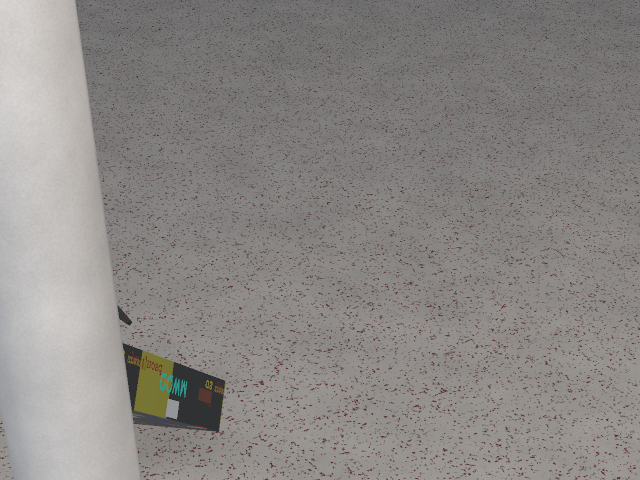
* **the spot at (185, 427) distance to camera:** 87.1 centimetres.
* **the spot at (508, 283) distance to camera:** 114.0 centimetres.
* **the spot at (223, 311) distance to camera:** 107.1 centimetres.
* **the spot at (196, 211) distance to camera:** 125.2 centimetres.
